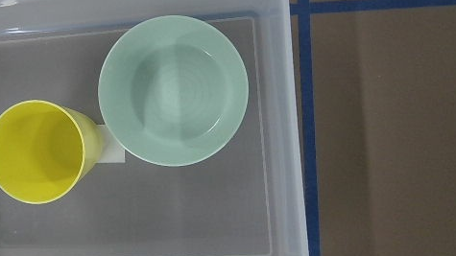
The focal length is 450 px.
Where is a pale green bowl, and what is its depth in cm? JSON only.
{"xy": [174, 80], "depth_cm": 39.6}
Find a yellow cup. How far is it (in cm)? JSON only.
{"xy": [43, 146], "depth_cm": 39.8}
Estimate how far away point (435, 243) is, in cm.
36.5
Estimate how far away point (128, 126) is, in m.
0.39
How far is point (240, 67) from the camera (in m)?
0.35
